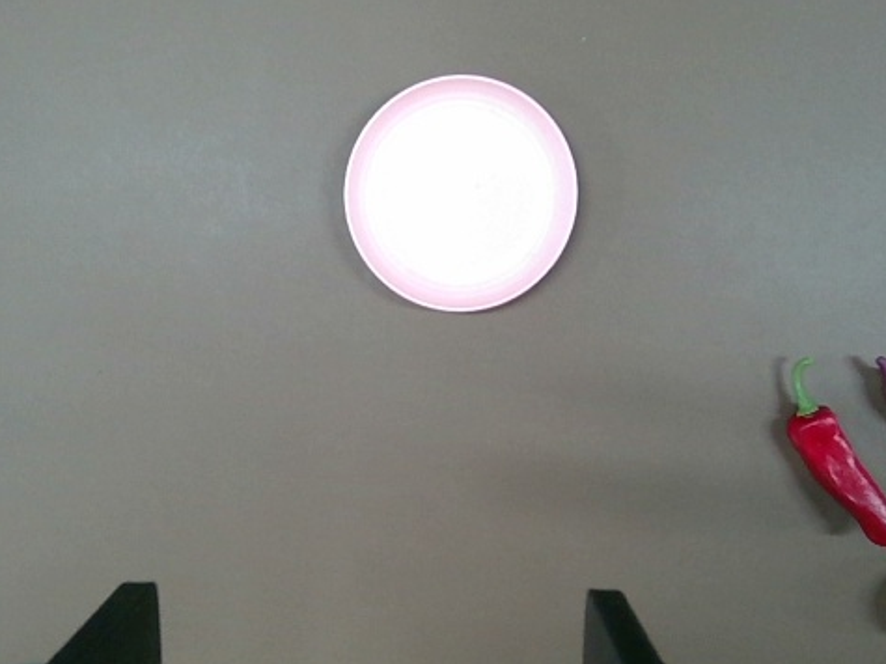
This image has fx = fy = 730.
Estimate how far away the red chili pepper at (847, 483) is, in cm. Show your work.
Real span ≈ 15.9 cm
Opposite edges: (793, 385), (881, 545)
Span in pixels = √((881 - 793)² + (545 - 385)²) = 183 px
Depth = focal length × real span / span in pixels = 730 × 15.9 / 183 = 63.4 cm
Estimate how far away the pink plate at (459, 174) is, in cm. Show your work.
Real span ≈ 20.0 cm
Opposite edges: (460, 75), (460, 310)
Span in pixels = 310 - 75 = 235 px
Depth = focal length × real span / span in pixels = 730 × 20.0 / 235 = 62.1 cm
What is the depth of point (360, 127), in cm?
63.8
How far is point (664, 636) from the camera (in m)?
0.679
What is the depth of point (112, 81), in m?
0.642
